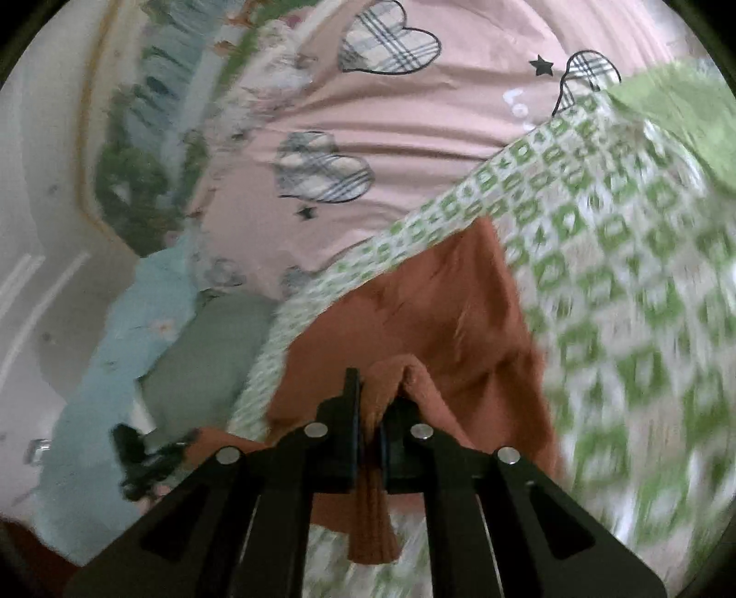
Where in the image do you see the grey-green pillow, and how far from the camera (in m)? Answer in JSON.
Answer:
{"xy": [203, 364], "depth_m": 0.692}

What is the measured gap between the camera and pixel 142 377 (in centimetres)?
63.3

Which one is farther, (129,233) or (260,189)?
(129,233)

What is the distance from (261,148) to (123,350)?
27.64 inches

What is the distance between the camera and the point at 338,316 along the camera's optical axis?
0.514 m

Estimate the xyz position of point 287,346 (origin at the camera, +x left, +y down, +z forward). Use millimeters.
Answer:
(183, 101, 650)

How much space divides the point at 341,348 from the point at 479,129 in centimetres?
44.6

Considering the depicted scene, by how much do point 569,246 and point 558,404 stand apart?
162mm

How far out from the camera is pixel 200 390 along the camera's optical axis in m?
0.652

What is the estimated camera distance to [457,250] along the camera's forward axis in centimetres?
34.7

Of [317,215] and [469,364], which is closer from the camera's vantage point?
[469,364]

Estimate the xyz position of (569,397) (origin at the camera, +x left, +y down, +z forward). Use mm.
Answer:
(-147, 68, 156)

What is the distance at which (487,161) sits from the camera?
0.406 metres

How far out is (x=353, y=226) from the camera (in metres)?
0.598

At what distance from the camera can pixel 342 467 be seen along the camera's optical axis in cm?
6.9

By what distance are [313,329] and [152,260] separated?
30.65 inches

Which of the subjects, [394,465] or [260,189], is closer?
[394,465]

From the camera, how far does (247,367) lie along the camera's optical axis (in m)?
0.755
